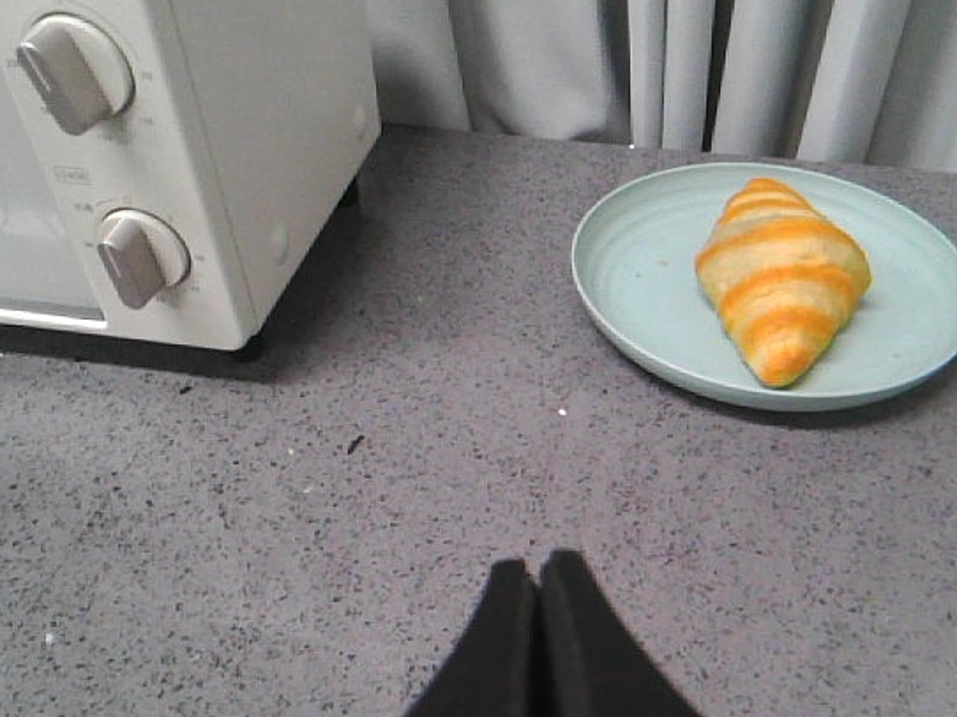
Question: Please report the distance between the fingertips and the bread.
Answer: Distance from the fingertips to the bread: 0.325m.

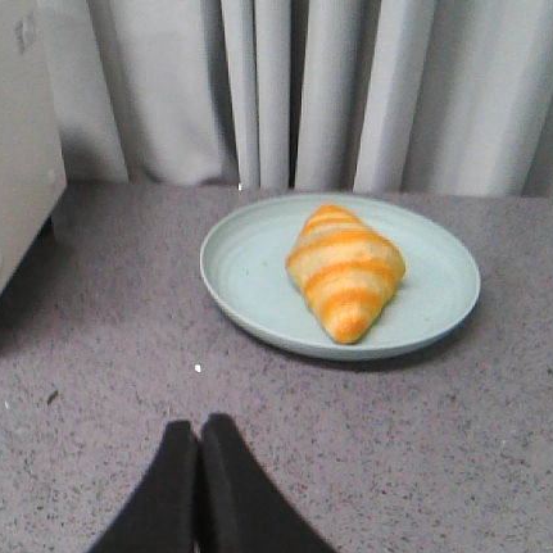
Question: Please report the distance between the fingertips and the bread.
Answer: Distance from the fingertips to the bread: 0.336m.

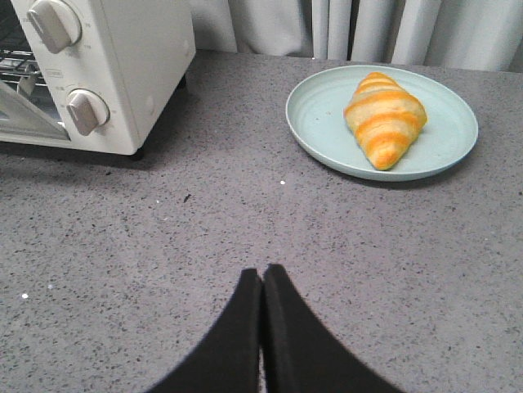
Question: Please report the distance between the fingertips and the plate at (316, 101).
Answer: Distance from the fingertips to the plate: 0.403m.

